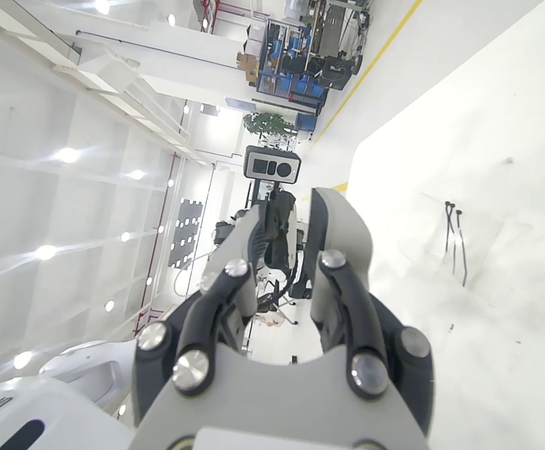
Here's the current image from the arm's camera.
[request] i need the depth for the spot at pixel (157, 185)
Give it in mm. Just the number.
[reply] 8660
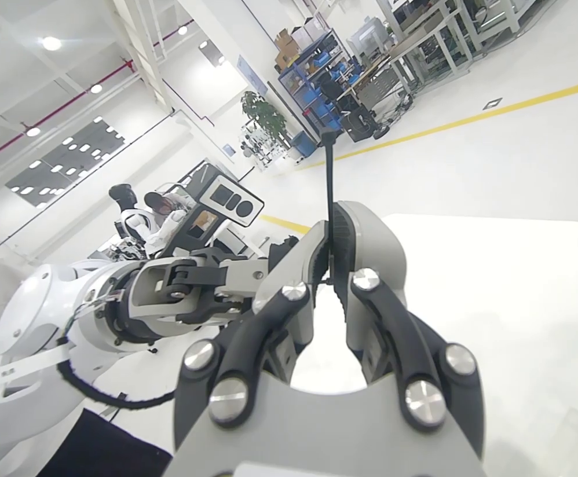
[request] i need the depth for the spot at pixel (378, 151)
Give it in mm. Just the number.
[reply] 3018
